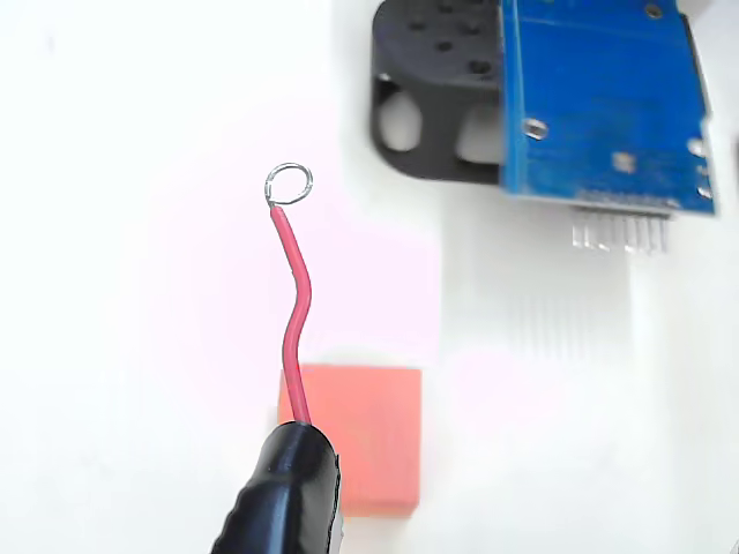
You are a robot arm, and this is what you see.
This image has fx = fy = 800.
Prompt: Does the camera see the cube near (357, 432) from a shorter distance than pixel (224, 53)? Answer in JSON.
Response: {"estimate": true}

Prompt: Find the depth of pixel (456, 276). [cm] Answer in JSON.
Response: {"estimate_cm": 36.0}

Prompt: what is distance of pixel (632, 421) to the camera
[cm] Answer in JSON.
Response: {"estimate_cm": 33.1}

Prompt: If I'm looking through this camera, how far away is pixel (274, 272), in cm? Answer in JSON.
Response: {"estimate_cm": 36.0}

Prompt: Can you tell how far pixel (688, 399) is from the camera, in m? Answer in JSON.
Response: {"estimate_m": 0.335}

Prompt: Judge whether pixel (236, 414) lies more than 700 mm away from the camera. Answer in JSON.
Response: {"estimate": false}

